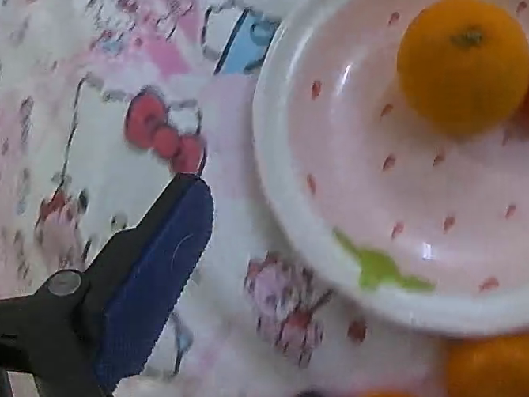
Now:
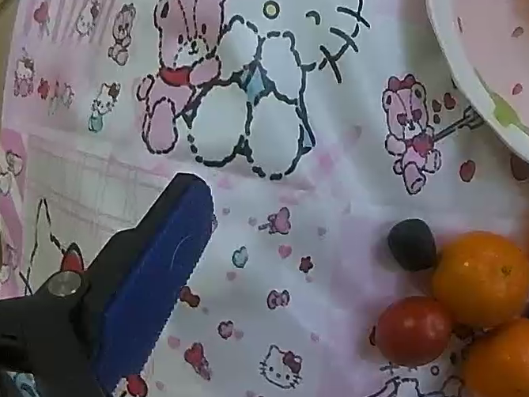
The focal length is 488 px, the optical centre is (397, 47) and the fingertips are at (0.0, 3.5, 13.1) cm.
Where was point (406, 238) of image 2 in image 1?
out of view
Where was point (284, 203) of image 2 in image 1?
[183, 395]
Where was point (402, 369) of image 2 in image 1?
out of view
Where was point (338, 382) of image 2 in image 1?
out of view
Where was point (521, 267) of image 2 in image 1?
out of view
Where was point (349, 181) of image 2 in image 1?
[235, 368]
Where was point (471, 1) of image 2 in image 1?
[323, 148]
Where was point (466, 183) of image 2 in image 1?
[359, 343]
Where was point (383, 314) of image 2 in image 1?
out of view
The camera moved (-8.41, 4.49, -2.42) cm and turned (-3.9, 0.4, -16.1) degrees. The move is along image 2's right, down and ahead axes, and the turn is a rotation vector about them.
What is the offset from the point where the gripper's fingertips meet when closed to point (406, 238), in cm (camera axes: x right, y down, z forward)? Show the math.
Match in image 1: out of view, so can't triangulate
Depth ~ 19.0 cm
Right of the camera ~ 0.4 cm
Down from the camera ~ 7.9 cm
Offset = (right, down, depth) - fingertips = (0.4, 7.9, 19.0) - (0.0, 3.5, 13.1) = (0.4, 4.4, 5.9) cm
Between the fingers? no
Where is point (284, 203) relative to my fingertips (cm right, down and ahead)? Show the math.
Match in image 1: (183, 395)
Lens distortion: too large to triangulate
Depth ~ 18.6 cm
Right of the camera ~ -4.6 cm
Down from the camera ~ 6.3 cm
Offset = (right, down, depth) - fingertips = (-4.6, 6.3, 18.6) - (0.0, 3.5, 13.1) = (-4.6, 2.8, 5.5) cm
Between the fingers? no
